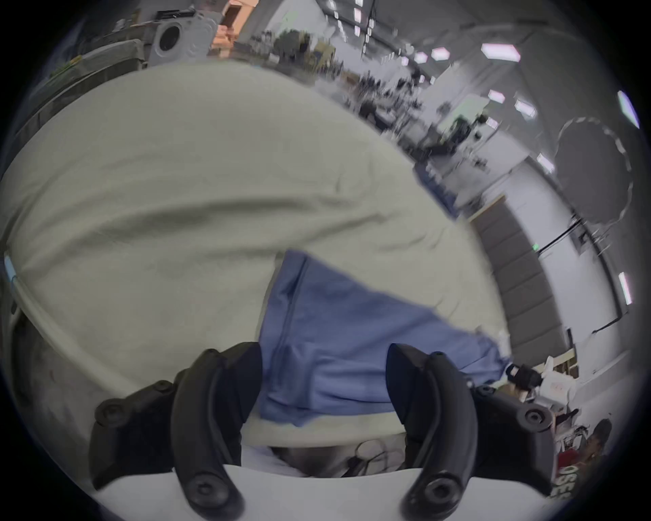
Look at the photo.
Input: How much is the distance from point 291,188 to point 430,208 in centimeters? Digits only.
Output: 58.2
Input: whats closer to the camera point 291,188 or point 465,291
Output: point 291,188
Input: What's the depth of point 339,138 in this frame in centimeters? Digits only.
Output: 45.8
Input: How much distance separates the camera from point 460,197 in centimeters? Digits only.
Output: 254.9
